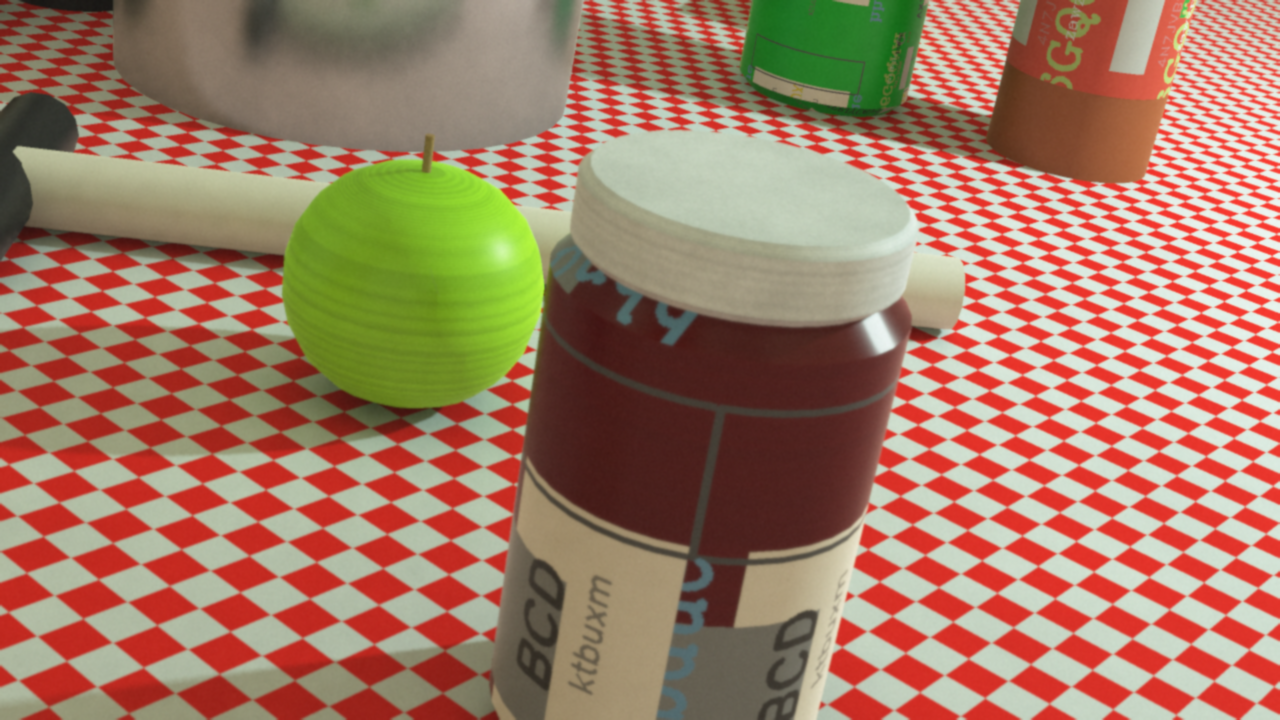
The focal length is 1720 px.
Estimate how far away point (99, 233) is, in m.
0.54
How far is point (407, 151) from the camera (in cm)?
67.1
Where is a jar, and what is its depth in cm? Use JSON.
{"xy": [701, 431], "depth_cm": 29.7}
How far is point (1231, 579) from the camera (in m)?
0.46
